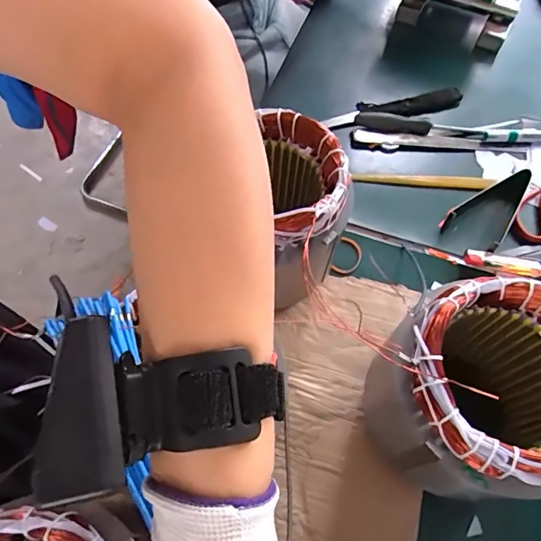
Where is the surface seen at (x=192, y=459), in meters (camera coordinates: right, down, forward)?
(-0.030, 0.071, 0.173)

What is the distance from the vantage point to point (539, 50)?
77.4 cm

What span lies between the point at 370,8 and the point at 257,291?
82.1 centimetres

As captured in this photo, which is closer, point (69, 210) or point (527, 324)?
point (527, 324)

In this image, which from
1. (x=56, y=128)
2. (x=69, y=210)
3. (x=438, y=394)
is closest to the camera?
(x=438, y=394)

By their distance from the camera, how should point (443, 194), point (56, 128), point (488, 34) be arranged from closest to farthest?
point (443, 194) < point (488, 34) < point (56, 128)

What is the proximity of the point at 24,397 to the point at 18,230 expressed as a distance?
119.4 cm

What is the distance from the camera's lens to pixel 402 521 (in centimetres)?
40.3

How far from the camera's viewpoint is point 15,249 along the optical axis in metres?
1.422

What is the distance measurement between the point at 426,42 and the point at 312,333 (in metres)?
0.599

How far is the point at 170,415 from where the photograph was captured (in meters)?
0.173

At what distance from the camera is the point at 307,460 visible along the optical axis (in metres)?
0.431

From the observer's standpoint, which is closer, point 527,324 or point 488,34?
point 527,324

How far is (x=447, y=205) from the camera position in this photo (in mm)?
588

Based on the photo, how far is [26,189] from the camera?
5.067ft

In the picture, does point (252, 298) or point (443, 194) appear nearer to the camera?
point (252, 298)

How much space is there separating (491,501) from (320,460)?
0.159m

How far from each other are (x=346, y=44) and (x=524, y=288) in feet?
1.857

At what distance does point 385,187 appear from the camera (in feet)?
1.958

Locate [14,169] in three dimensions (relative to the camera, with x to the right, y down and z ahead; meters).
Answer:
(-0.895, -0.354, 1.575)

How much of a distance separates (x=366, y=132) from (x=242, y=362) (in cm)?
53.0

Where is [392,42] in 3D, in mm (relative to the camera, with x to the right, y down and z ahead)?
(207, -392, 778)

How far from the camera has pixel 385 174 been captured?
1.999 feet
